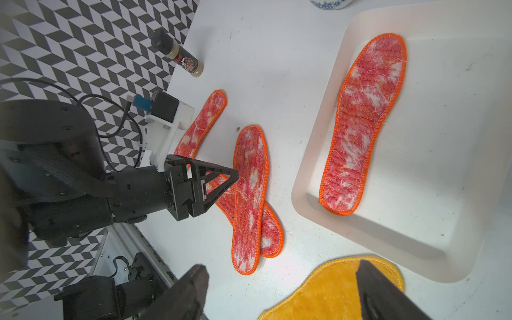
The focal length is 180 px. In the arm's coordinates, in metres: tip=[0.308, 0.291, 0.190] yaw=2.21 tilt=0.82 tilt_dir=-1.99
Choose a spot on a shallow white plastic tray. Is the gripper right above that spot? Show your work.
Shallow white plastic tray: pixel (420, 219)
Going straight down, the gripper lands at: (329, 234)
Gap right in the picture: about 0.103 m
Gap up in the picture: about 0.022 m
Picture right, in the arm's axes = (cos(yaw), sin(yaw)) = (cos(2.21), sin(2.21)) = (-0.597, 0.803)
Picture up, in the arm's axes = (-sin(yaw), cos(yaw)) = (-0.803, -0.597)
Move = gap right * picture right + gap up * picture up = 0.103 * (-0.597, 0.803) + 0.022 * (-0.803, -0.597) = (-0.079, 0.070) m
New position = tip + move = (0.308, 0.291) + (-0.079, 0.070) = (0.229, 0.361) m
Distance to move = sqrt((-0.079)^2 + 0.070^2) = 0.106 m
Lined up (within 0.02 m)? 0.106 >= 0.02, so no
